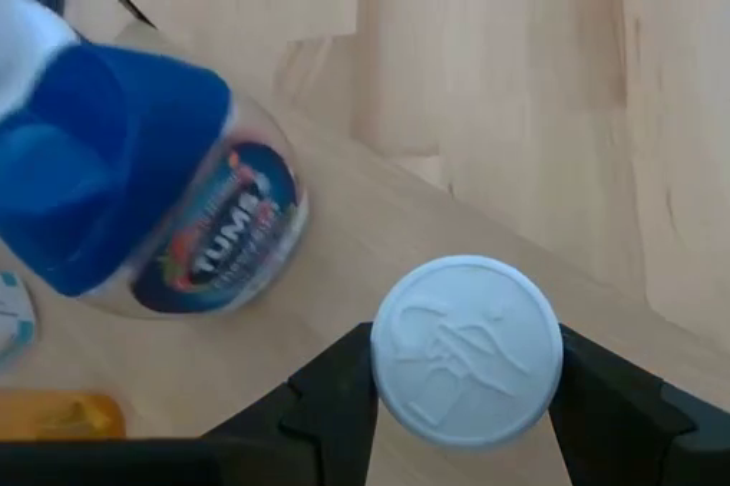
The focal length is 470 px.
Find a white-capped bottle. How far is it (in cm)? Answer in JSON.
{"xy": [466, 364], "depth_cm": 8.8}
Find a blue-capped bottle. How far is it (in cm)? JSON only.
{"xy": [124, 187], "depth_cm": 10.6}
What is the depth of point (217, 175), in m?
0.126
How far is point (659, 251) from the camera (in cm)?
21.0
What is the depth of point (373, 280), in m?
0.178
